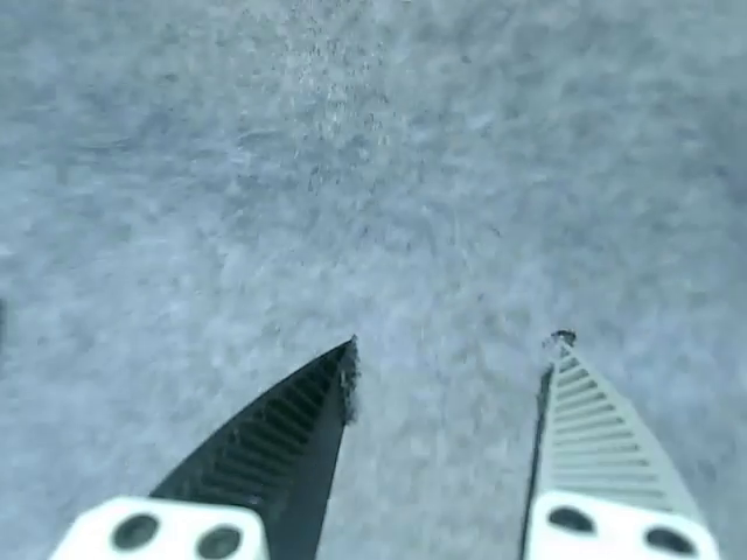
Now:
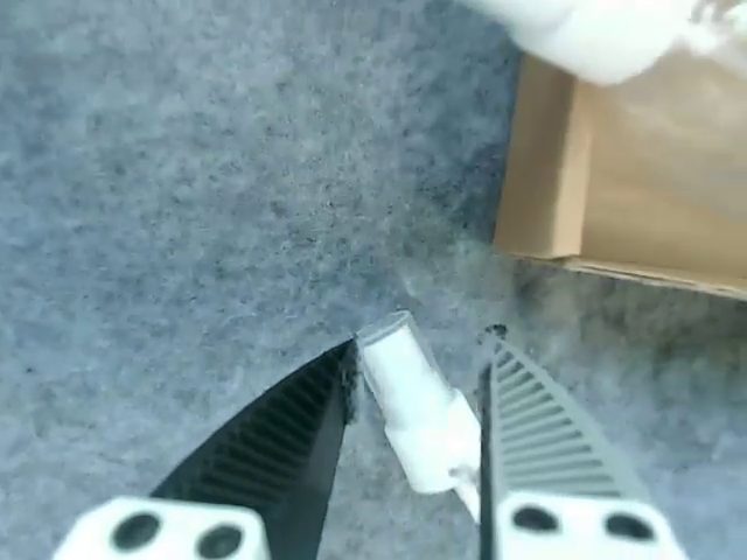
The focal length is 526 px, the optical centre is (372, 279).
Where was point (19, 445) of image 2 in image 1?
[461, 355]
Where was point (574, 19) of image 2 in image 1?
out of view
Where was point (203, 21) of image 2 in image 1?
out of view
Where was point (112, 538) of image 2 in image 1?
on the gripper
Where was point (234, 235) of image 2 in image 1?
[675, 192]
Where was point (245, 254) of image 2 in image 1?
[682, 210]
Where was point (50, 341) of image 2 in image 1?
[500, 275]
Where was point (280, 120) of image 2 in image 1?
[739, 88]
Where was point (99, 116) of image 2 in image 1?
[572, 81]
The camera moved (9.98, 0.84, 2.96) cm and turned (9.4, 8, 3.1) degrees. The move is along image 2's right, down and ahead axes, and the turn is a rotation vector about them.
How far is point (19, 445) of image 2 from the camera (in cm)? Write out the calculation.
Same point in image 1: (461, 355)
Lens distortion: small
Without the rotation = (461, 355) rotated by (-9.4, -8, -3.1) degrees = (395, 441)
Parallax in x = 395 - 19 = 376 px
Pixels from centre = 395 - 372 = 23 px
Depth = (focal length · move right - pixels from centre · move ahead) / parallax = (526 · 9.98 - 23 · 2.96) / 376 = (5249.48 - 68.08) / 376 = 5181.4 / 376 = 13.8 cm
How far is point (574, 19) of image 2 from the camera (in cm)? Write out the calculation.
Same point in image 1: out of view, so can't triangulate
Depth by eye ≈ 7.4 cm
